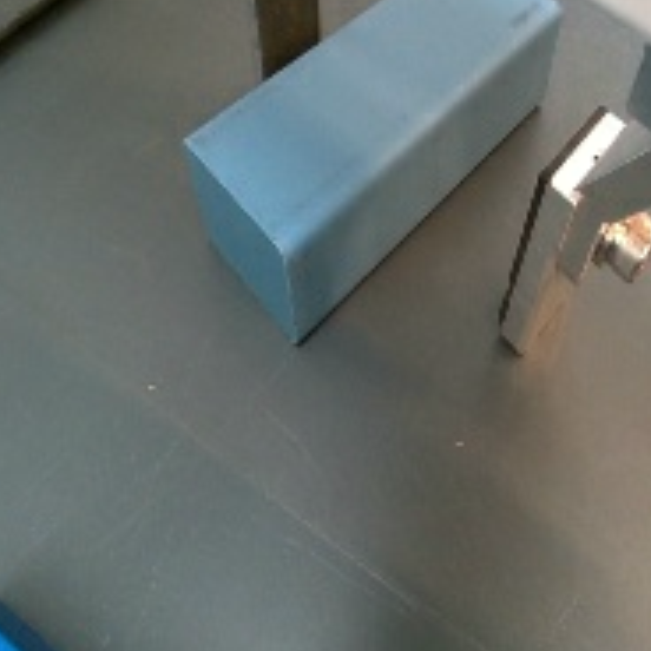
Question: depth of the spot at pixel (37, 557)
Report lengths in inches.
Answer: 4.5 in

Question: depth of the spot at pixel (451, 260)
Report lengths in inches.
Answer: 5.6 in

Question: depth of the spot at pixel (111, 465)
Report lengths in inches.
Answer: 4.8 in

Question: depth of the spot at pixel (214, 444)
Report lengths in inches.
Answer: 4.9 in

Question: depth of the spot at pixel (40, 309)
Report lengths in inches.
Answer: 5.7 in

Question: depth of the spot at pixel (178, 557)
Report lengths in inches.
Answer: 4.4 in

